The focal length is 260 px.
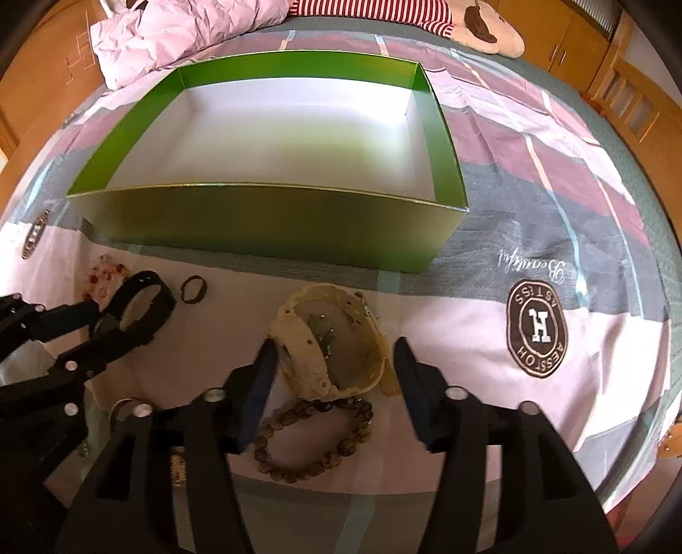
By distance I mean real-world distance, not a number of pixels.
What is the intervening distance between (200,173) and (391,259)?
0.189 m

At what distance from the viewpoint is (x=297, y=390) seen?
0.390 feet

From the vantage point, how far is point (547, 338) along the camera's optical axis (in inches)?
6.25

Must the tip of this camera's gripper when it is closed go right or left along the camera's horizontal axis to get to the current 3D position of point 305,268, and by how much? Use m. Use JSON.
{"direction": "left", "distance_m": 0.022}

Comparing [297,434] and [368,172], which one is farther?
[368,172]

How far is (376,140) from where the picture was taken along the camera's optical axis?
9.07 inches

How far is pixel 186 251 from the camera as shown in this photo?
0.176 m

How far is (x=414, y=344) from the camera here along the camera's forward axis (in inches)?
6.17

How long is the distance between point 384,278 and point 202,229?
123mm

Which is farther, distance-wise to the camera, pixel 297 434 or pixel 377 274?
pixel 377 274

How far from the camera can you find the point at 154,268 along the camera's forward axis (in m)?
0.169

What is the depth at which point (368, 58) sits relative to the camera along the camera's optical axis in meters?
0.191

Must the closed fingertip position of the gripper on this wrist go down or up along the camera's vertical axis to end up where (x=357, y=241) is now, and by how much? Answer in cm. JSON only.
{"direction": "up", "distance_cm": 5.7}

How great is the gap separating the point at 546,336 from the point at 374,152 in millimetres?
222

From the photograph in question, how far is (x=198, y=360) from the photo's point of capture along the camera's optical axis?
146 millimetres

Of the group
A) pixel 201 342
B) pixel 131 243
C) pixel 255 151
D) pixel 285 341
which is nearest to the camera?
pixel 285 341

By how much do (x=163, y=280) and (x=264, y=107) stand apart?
22.0 cm

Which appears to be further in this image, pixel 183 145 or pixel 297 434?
pixel 183 145

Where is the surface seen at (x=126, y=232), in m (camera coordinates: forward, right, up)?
(0.158, -0.167, 0.037)

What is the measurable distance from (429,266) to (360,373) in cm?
8.8

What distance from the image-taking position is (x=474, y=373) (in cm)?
15.0

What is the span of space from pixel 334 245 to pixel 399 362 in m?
0.079

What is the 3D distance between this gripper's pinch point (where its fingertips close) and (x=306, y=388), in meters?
0.026

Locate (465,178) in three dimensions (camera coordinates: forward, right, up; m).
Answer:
(0.218, 0.124, 0.096)

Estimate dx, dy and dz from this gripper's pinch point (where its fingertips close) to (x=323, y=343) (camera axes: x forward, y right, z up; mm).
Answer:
(21, -9, -2)

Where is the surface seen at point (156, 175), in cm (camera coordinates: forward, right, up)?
(20.7, -18.5, 10.6)

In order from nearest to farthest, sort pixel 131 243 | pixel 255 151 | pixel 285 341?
pixel 285 341
pixel 131 243
pixel 255 151
